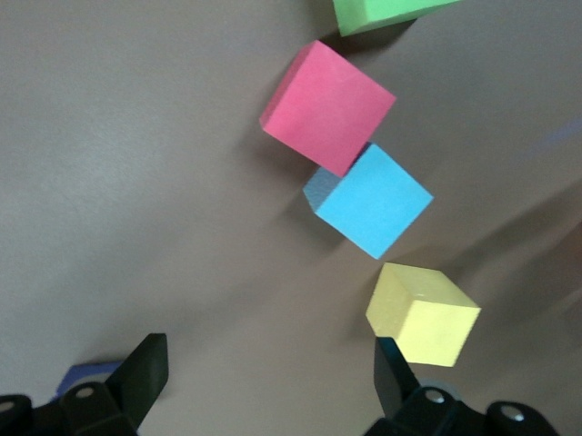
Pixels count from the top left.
What's the approach distance from the fingertips to the yellow block at (416,308)? Tell me briefly. Answer: Still 10.7 cm.
What's the approach distance from the fingertips to the pink block at (326,108)? Tell me briefly. Answer: Still 5.9 cm.
What's the approach distance from the fingertips to the light blue cube at (370,203)? Tell me briefly. Answer: Still 8.1 cm.
From the wrist camera, does the yellow block at (416,308) show up left or right of the gripper? Answer in a sentence. Answer: Pretty sure it's right.
Determine the vertical component, in the gripper camera image, of the light blue cube at (370,203)'s offset from the gripper's pointing line. Tell me briefly. Answer: About 6.8 cm up.
Q: lateral offset of the light blue cube at (370,203) from the end effector's fingertips. Tell me briefly. Answer: Around 6.2 cm right.
What left/right and up/down correction puts the pink block at (326,108) dead ahead of the jaws? Answer in a sentence. Answer: Go 3.0 cm right and 12.6 cm up.
